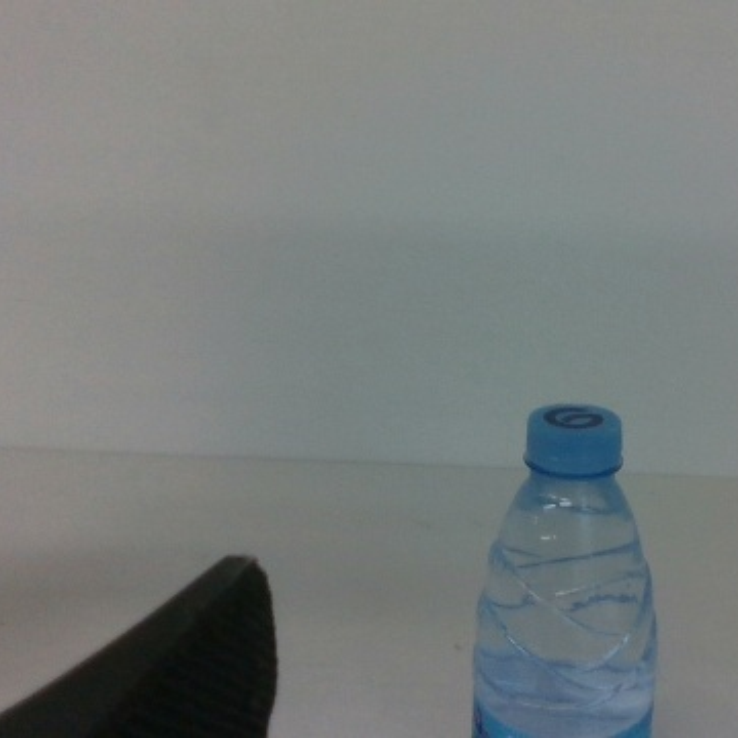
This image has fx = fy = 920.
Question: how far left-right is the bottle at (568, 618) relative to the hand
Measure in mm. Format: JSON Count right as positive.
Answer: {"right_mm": 15}

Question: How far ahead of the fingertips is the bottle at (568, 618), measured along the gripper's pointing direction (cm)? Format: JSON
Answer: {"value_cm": 15.2}

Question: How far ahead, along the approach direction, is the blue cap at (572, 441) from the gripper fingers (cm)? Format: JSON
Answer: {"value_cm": 17.1}

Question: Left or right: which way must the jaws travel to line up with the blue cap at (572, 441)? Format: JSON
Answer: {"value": "right"}

